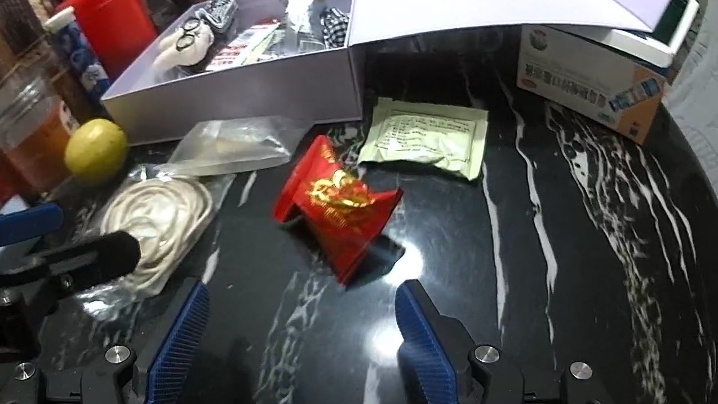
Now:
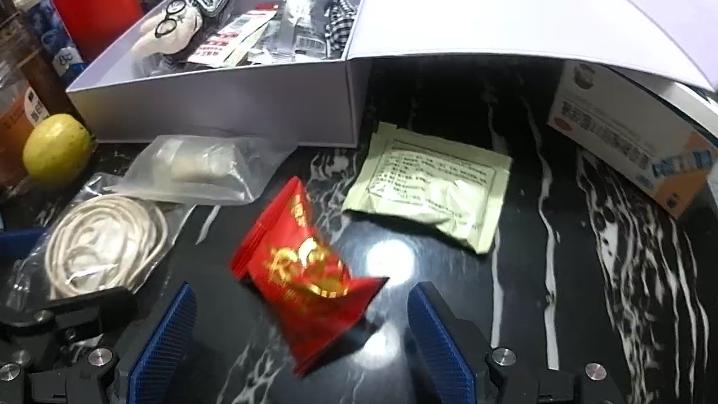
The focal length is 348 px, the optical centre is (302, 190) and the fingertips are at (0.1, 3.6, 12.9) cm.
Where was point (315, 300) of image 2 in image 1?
[350, 211]
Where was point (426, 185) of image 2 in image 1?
[422, 136]
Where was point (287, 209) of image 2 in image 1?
[317, 156]
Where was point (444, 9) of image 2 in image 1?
[420, 2]
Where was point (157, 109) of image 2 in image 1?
[187, 107]
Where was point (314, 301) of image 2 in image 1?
[349, 212]
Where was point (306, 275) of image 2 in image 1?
[341, 194]
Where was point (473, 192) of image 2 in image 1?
[459, 137]
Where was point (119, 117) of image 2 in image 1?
[152, 118]
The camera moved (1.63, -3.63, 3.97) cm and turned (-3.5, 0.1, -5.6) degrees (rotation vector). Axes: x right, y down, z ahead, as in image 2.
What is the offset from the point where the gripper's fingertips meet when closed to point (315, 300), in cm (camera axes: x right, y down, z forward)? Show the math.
Match in image 1: (350, 211)
Lens distortion: small
With the camera's turn undone = (350, 211) rotated by (3.5, -0.1, 5.6) degrees = (348, 194)
Disparity in y = 194 − 300 = -106 px
Pixels from centre = 194 − 190 = 4 px
Depth = (focal length × move down − pixels from centre × move ahead) ÷ disparity = (348 × (-3.63) − 4 × 3.97) ÷ (-106) = (-1263.24 − 15.88) ÷ (-106) = -1279.12 ÷ (-106) = 12.1 cm
Right of the camera ≈ 0.5 cm
Down from the camera ≈ 4.0 cm
From the fingertips = (right, down, depth) − fingertips = (0.5, 4.0, 12.1) − (0.1, 3.6, 12.9) = (0.4, 0.4, -0.8) cm
Between the fingers? yes
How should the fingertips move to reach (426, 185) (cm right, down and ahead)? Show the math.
Match in image 1: (422, 136)
Lens distortion: small
With the camera's turn undone = (422, 136) rotated by (3.5, -0.1, 5.6) degrees = (428, 126)
Disparity in y = 126 − 185 = -59 px
Pixels from centre = 126 − 190 = -64 px
Depth = (focal length × move down − pixels from centre × move ahead) ÷ disparity = (348 × (-3.63) − (-64) × 3.97) ÷ (-59) = (-1263.24 − (-254.08)) ÷ (-59) = -1009.16 ÷ (-59) = 17.1 cm
Right of the camera ≈ 6.4 cm
Down from the camera ≈ -0.2 cm
From the fingertips = (right, down, depth) − fingertips = (6.4, -0.2, 17.1) − (0.1, 3.6, 12.9) = (6.3, -3.8, 4.2) cm
Between the fingers? no
